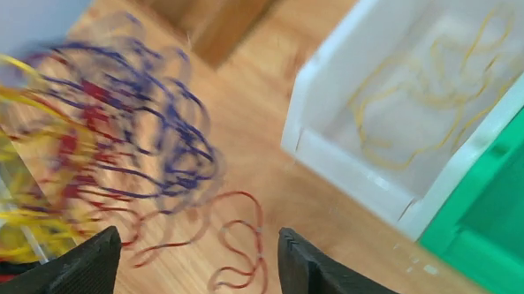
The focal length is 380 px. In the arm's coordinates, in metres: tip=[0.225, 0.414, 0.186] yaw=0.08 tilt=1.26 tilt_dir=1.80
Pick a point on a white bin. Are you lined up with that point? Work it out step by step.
White bin: at (393, 76)
Where the gripper would land, going straight down: (299, 284)
Gap right in the picture ≈ 0.091 m
Gap up in the picture ≈ 0.161 m
Picture right, in the arm's axes = (cos(yaw), sin(yaw)) = (cos(0.08), sin(0.08)) = (0.997, 0.080)
Picture up, in the arm's axes = (-sin(yaw), cos(yaw)) = (-0.080, 0.997)
Move = gap right × picture right + gap up × picture up = 0.091 × (0.997, 0.080) + 0.161 × (-0.080, 0.997) = (0.078, 0.168) m
Goal = tip + move = (0.225, 0.414) + (0.078, 0.168) = (0.303, 0.582) m
Distance to move = √(0.078² + 0.168²) = 0.185 m
Lined up (within 0.02 m)? 0.185 ≥ 0.02, so no
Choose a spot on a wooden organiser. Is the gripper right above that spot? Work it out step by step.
Wooden organiser: at (198, 3)
Where the gripper would land, going straight down: (299, 284)
Gap right in the picture ≈ -0.086 m
Gap up in the picture ≈ 0.308 m
Picture right, in the arm's axes = (cos(yaw), sin(yaw)) = (cos(0.08), sin(0.08)) = (0.997, 0.080)
Picture up, in the arm's axes = (-sin(yaw), cos(yaw)) = (-0.080, 0.997)
Move = gap right × picture right + gap up × picture up = -0.086 × (0.997, 0.080) + 0.308 × (-0.080, 0.997) = (-0.110, 0.300) m
Goal = tip + move = (0.225, 0.414) + (-0.110, 0.300) = (0.115, 0.714) m
Distance to move = √((-0.110)² + 0.300²) = 0.320 m
Lined up (within 0.02 m)? 0.320 ≥ 0.02, so no
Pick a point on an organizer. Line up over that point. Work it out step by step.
Organizer: at (511, 228)
Where the gripper would land, going straight down: (299, 284)
Gap right in the picture ≈ 0.143 m
Gap up in the picture ≈ 0.029 m
Picture right, in the arm's axes = (cos(yaw), sin(yaw)) = (cos(0.08), sin(0.08)) = (0.997, 0.080)
Picture up, in the arm's axes = (-sin(yaw), cos(yaw)) = (-0.080, 0.997)
Move = gap right × picture right + gap up × picture up = 0.143 × (0.997, 0.080) + 0.029 × (-0.080, 0.997) = (0.140, 0.040) m
Goal = tip + move = (0.225, 0.414) + (0.140, 0.040) = (0.365, 0.454) m
Distance to move = √(0.140² + 0.040²) = 0.146 m
Lined up already (within 0.02 m)? 0.146 ≥ 0.02, so no
